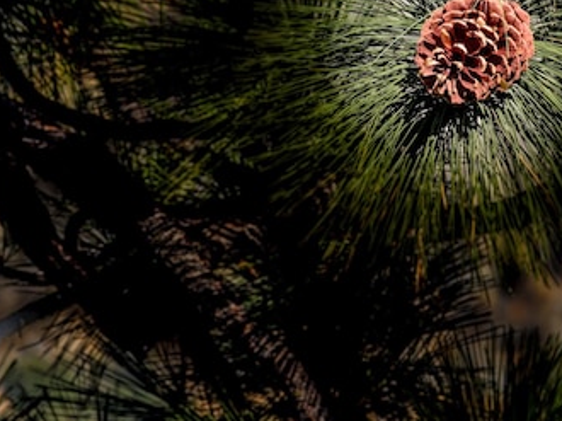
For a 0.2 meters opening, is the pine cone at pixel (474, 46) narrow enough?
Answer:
Yes.
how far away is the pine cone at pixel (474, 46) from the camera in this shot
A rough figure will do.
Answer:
1.16 meters.
